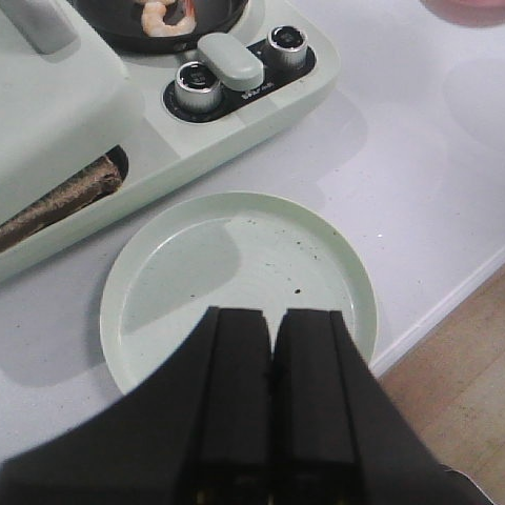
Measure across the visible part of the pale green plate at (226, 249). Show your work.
Physical span ≈ 18.2 cm
Edge pixels: (102, 302), (363, 268)
Span in the image = √((363 − 102)² + (302 − 268)²) = 263 px
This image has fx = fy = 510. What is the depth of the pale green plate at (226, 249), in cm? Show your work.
Depth = focal length × physical span ÷ span in the image = 510 × 18.2 ÷ 263 = 35.3 cm
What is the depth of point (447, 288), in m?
0.395
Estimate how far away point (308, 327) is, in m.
0.106
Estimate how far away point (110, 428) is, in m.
0.072
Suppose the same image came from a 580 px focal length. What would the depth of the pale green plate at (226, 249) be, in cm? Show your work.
Depth = focal length × physical span ÷ span in the image = 580 × 18.2 ÷ 263 = 40.1 cm
